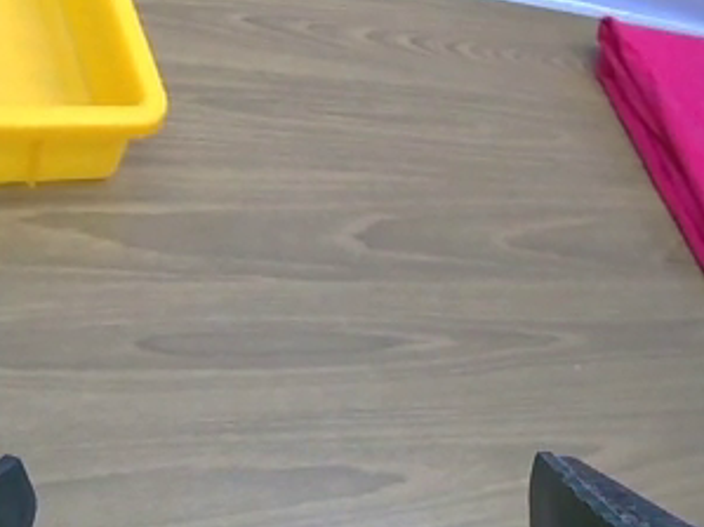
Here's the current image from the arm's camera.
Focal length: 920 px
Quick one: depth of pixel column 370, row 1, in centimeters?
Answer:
Around 68.6 centimetres
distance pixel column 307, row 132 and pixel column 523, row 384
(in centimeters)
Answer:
Around 20.3 centimetres
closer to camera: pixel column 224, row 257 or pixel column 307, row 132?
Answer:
Pixel column 224, row 257
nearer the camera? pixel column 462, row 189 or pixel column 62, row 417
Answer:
Pixel column 62, row 417
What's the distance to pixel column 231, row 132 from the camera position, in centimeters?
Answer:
Around 55.6 centimetres
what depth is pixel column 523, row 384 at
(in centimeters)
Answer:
Around 53.7 centimetres
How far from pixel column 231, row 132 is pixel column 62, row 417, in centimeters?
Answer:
Around 21.4 centimetres
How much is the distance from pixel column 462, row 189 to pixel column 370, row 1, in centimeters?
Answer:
Around 16.8 centimetres
